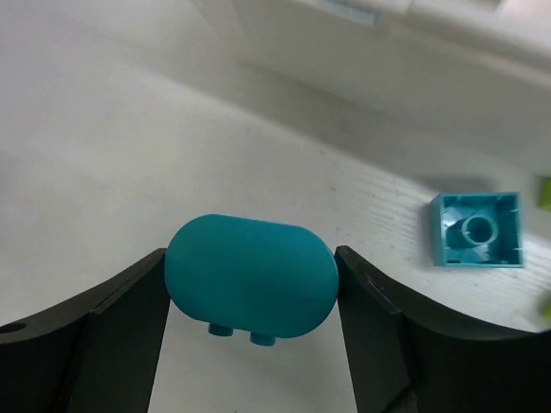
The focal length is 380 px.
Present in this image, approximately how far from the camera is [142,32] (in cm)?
24.3

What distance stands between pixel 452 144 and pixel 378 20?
0.097m

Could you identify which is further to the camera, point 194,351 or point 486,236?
point 194,351

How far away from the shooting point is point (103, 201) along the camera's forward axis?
0.744ft

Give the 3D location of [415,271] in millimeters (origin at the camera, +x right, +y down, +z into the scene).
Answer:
(69, 32, 187)

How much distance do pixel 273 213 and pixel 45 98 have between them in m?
0.179

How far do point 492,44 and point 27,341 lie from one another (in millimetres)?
130

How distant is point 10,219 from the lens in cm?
23.8

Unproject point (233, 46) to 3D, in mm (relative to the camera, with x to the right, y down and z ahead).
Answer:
(-23, -86, 202)

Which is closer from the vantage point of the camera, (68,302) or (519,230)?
(68,302)

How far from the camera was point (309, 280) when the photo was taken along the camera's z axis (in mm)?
124

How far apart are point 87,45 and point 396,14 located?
0.721 feet

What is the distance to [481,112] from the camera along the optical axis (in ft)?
0.478

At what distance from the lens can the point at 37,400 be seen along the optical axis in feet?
0.200

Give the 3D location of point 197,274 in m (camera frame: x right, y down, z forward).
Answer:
(-0.026, 0.023, 0.126)

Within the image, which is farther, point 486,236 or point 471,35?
point 486,236

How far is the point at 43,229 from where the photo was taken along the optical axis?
0.232m

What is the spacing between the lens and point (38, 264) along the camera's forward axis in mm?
228

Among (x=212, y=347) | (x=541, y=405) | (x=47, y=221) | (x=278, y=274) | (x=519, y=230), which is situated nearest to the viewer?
(x=541, y=405)

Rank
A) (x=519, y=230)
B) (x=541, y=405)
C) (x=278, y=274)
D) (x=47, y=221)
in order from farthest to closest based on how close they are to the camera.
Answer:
(x=47, y=221), (x=519, y=230), (x=278, y=274), (x=541, y=405)

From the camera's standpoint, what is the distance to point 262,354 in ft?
0.635

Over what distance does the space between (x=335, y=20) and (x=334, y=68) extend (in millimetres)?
41

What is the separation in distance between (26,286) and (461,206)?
251mm
